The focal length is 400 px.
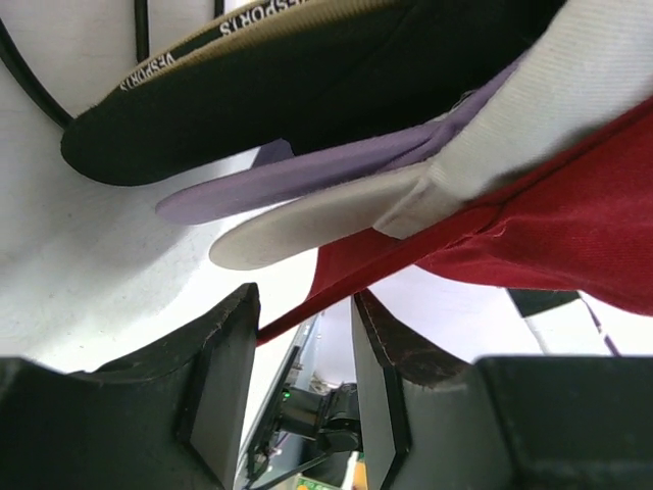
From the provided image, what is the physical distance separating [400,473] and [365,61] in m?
0.080

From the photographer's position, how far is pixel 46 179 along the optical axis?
0.135 metres

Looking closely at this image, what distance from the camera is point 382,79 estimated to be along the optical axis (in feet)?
0.293

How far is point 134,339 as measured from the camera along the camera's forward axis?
0.203m

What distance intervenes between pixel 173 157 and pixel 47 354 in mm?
92

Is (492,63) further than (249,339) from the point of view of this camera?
No

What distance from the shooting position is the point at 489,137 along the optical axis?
82 mm

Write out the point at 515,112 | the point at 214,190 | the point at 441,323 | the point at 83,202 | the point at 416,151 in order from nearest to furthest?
1. the point at 515,112
2. the point at 416,151
3. the point at 214,190
4. the point at 83,202
5. the point at 441,323

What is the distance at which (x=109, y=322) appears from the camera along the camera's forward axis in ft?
0.598

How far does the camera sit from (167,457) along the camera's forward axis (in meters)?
0.066

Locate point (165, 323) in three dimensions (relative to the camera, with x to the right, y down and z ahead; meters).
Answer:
(-0.088, 0.043, 0.231)

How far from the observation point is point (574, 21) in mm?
62

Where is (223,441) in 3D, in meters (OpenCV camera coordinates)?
(-0.022, 0.045, 0.093)

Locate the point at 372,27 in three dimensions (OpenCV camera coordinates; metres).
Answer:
(0.011, -0.044, 0.080)

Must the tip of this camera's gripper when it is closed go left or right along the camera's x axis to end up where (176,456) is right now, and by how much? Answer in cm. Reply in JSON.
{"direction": "left", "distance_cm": 1.9}

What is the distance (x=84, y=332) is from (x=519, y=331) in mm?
772

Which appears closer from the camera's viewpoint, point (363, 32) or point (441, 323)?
point (363, 32)

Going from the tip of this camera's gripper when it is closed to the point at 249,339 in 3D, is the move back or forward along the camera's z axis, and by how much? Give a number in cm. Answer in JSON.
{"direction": "back", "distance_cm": 2.7}

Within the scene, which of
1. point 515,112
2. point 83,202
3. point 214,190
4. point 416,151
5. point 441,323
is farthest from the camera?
point 441,323

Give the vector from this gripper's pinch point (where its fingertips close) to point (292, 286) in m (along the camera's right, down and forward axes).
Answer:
(-0.030, 0.033, 0.382)

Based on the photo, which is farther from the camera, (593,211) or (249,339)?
(249,339)

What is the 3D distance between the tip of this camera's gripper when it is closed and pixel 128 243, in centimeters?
9.1

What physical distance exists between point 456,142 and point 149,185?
0.151 metres

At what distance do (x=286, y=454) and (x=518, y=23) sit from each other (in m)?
0.683

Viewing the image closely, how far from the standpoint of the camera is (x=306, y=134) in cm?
11.1

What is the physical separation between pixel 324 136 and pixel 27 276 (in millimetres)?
112

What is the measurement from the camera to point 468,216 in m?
0.096
